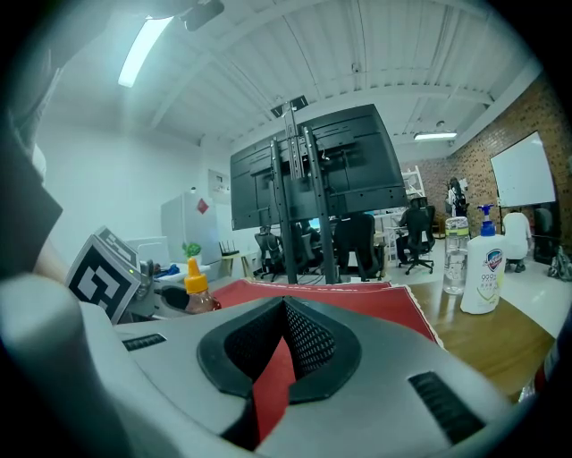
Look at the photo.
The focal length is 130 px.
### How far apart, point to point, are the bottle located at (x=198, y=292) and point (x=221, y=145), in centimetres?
Close to 321.8 centimetres.

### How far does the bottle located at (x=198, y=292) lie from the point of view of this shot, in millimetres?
161 millimetres, roughly.

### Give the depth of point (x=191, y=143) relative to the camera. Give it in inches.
The depth is 80.8 inches.

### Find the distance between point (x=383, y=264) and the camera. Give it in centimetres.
143.3 centimetres or so.

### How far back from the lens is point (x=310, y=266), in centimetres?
Somewhere near 225.4 centimetres.

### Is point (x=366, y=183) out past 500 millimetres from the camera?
Yes

